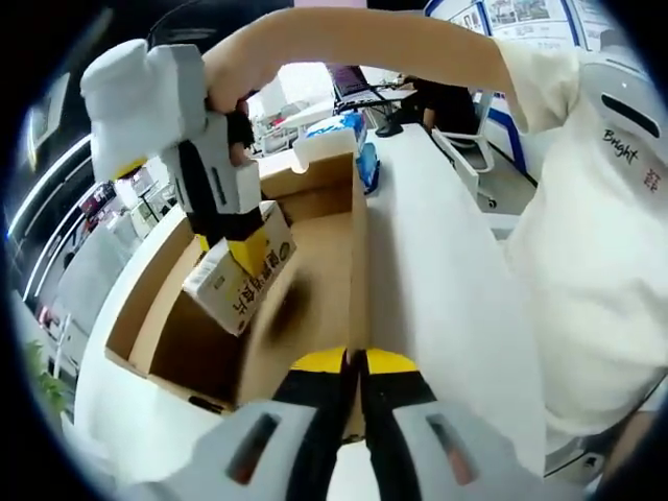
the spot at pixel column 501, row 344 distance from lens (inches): 5.7
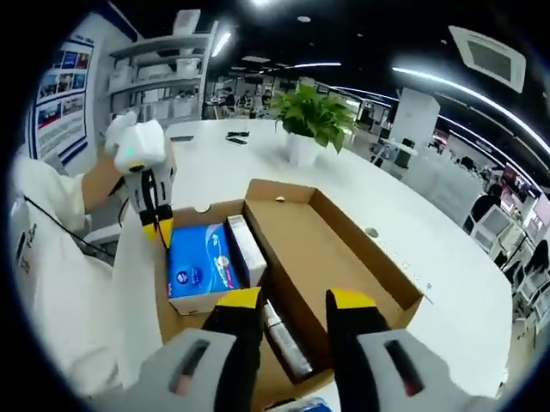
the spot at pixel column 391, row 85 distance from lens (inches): 145.1
